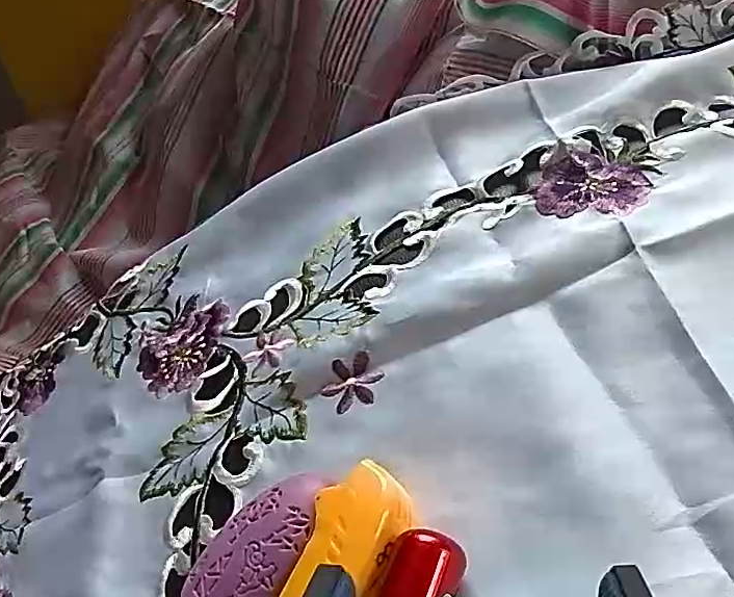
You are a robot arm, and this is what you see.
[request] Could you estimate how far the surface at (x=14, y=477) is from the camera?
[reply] Close to 34.9 cm.
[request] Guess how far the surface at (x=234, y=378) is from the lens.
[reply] 31.7 cm or so.
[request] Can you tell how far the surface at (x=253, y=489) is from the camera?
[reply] Looks like 26.3 cm.
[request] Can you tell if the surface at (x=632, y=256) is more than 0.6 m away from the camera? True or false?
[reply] False
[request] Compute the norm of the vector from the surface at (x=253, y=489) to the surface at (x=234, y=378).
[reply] Approximately 7.0 cm.
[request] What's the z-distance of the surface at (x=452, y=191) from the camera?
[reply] I'd estimate 34.5 cm.
